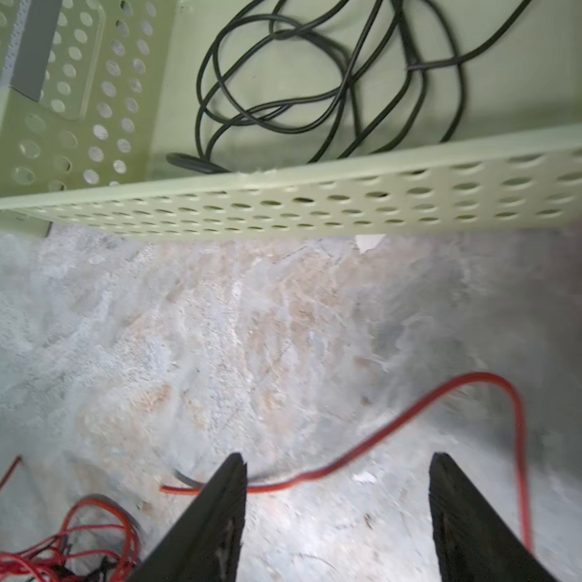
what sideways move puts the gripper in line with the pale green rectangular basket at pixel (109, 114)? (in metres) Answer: 0.155 to the left
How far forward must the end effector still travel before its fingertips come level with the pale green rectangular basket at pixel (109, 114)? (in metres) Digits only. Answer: 0.184
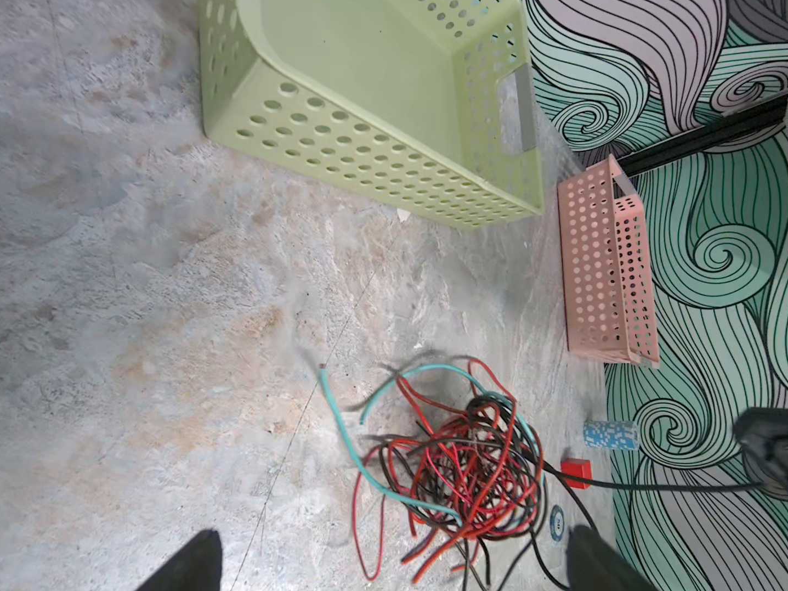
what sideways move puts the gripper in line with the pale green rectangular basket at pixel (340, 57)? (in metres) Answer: 0.042 to the left
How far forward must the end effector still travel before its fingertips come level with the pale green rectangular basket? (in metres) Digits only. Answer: 0.290
